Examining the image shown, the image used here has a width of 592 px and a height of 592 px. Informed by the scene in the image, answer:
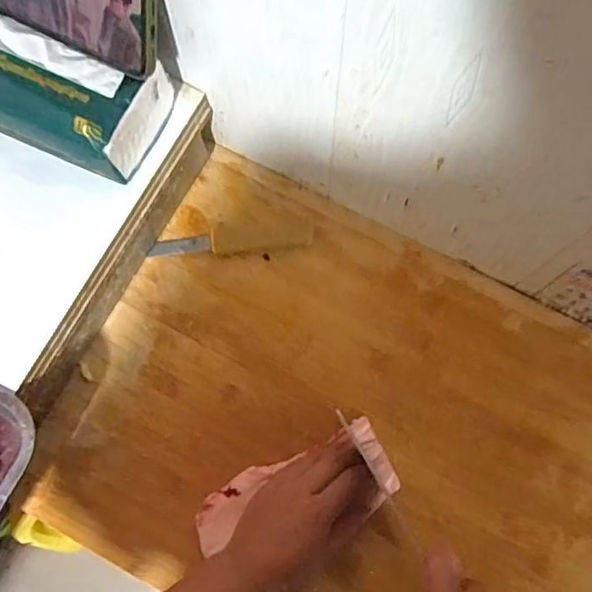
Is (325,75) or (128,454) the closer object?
(325,75)

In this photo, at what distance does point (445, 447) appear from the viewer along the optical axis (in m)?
0.495

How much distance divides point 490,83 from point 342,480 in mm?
303

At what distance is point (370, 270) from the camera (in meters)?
0.539

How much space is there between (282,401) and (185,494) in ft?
0.397

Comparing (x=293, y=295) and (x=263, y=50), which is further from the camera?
(x=293, y=295)

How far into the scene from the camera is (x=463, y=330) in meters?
0.520

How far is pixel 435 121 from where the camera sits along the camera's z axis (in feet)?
1.192

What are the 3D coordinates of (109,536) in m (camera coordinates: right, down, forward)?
(-0.163, 0.211, 0.481)

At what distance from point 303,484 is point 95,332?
237mm

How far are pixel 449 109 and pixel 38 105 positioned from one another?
0.299 meters

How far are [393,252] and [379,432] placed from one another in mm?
174

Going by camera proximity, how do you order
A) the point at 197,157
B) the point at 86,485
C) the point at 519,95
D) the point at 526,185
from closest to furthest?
the point at 519,95 < the point at 526,185 < the point at 86,485 < the point at 197,157

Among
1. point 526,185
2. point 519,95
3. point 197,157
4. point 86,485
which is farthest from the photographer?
point 197,157

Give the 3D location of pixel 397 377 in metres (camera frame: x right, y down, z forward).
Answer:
(0.096, 0.078, 0.516)

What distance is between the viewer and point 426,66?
1.058 ft

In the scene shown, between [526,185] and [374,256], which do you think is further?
[374,256]

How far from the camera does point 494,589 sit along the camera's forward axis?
45.7cm

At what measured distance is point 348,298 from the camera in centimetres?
53.5

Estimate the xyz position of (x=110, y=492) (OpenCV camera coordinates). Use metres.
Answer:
(-0.164, 0.176, 0.491)

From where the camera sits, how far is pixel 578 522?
0.472 m

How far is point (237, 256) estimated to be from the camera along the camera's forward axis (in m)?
0.548

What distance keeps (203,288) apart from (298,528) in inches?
9.44
